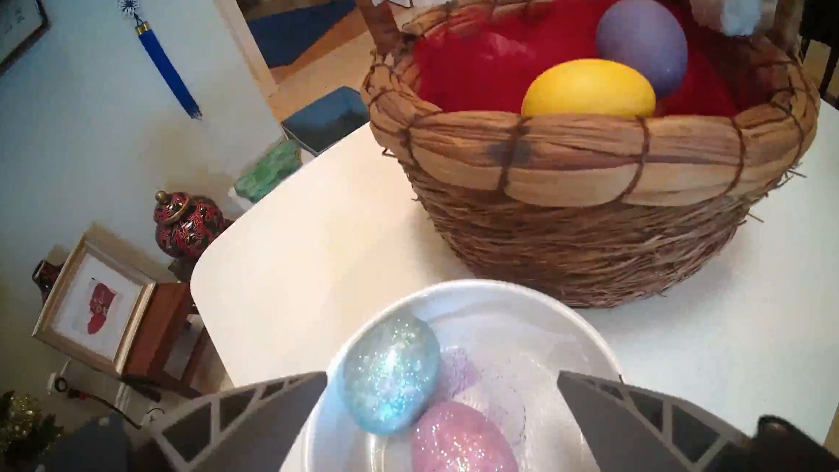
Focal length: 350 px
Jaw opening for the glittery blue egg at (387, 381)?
My estimate is 4 cm.
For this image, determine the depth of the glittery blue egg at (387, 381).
About 15 cm from the camera.
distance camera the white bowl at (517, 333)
It's about 18 cm away.
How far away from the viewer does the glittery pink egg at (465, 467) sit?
Maybe 13 cm.
